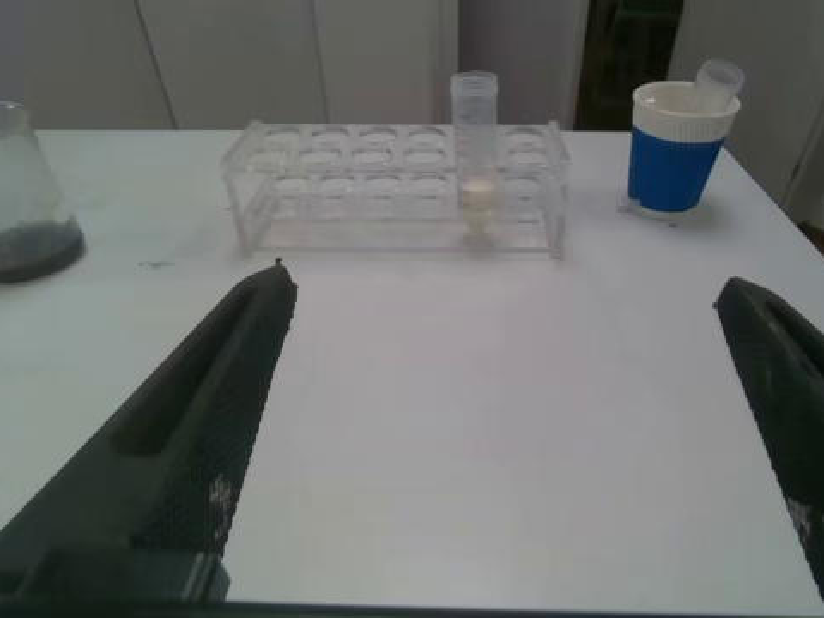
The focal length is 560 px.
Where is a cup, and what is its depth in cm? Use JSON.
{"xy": [678, 136], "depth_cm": 40.6}
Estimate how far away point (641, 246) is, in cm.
42.6
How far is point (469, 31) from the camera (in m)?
1.18
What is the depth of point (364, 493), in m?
0.26
